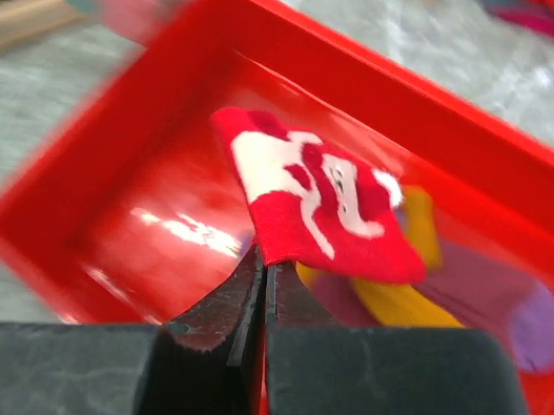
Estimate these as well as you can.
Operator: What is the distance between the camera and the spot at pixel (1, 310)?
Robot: 36.1 cm.
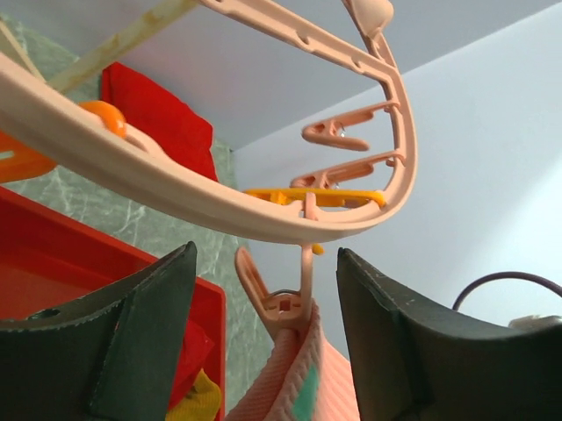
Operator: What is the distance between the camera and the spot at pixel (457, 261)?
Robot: 75.3 cm.
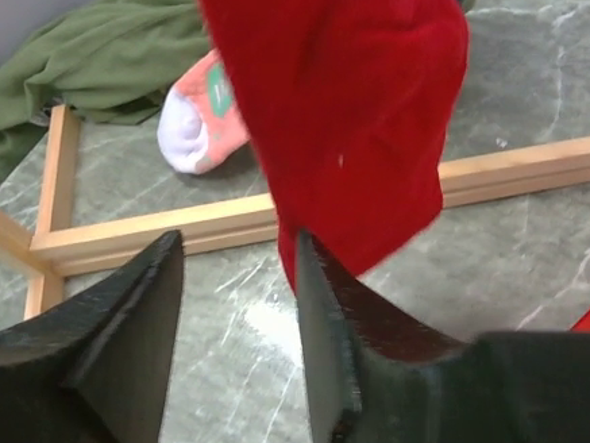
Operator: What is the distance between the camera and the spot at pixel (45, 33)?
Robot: 41.6 cm.
